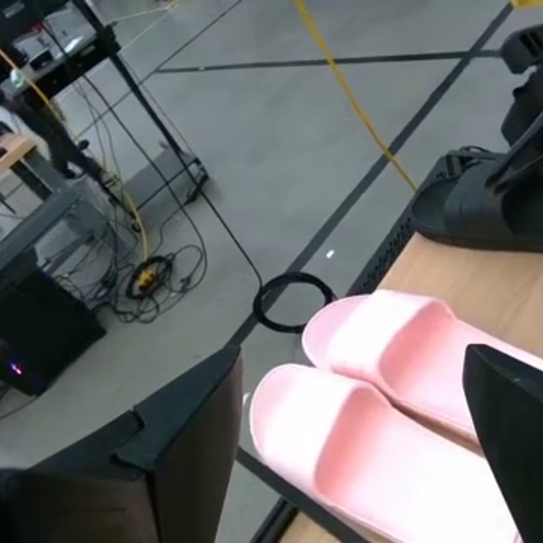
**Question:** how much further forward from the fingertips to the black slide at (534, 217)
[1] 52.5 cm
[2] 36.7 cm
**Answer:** [2] 36.7 cm

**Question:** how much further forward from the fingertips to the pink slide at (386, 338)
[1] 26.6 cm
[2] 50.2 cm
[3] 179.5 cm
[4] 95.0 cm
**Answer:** [1] 26.6 cm

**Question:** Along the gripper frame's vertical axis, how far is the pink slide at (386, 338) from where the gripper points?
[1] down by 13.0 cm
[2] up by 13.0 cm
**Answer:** [1] down by 13.0 cm

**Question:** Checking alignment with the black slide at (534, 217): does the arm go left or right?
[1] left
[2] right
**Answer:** [2] right

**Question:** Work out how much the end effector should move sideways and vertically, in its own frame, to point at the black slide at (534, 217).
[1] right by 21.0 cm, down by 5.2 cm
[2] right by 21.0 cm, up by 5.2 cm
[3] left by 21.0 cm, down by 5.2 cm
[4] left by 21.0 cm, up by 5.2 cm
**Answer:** [1] right by 21.0 cm, down by 5.2 cm

